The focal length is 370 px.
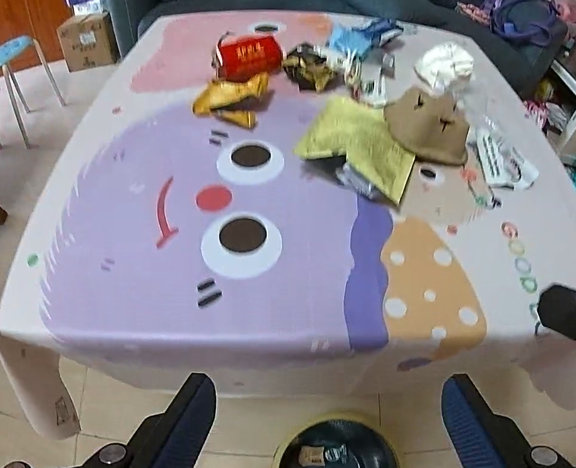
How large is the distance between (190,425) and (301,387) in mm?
287

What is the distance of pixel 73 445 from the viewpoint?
0.725 meters

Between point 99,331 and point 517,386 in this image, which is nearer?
point 99,331

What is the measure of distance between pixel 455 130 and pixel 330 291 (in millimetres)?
227

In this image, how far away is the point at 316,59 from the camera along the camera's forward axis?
0.419 meters

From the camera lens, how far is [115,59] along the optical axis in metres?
1.808

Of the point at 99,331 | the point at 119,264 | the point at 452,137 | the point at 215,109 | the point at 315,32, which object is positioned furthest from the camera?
the point at 315,32

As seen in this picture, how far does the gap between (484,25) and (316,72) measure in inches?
63.22

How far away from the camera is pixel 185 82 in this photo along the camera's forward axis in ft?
1.525

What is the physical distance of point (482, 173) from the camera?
37.9cm

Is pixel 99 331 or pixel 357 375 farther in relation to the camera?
pixel 357 375

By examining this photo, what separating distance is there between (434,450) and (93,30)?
2.369 m

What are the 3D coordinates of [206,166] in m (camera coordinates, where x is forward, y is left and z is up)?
(0.361, 0.081, 0.068)

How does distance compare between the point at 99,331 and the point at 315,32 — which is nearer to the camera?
the point at 99,331

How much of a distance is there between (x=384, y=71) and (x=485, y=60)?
280mm

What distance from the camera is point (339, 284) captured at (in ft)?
0.934

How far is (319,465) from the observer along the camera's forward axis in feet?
2.354

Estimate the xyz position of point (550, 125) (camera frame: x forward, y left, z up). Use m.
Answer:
(1.447, -1.253, 0.586)

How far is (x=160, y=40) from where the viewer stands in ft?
1.836

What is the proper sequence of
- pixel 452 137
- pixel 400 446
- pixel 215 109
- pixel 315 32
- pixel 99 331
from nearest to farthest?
pixel 99 331
pixel 452 137
pixel 215 109
pixel 315 32
pixel 400 446

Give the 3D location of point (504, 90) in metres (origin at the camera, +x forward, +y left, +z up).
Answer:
(0.521, -0.353, 0.257)

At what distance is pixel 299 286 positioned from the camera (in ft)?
0.928

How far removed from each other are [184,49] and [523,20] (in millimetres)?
1621
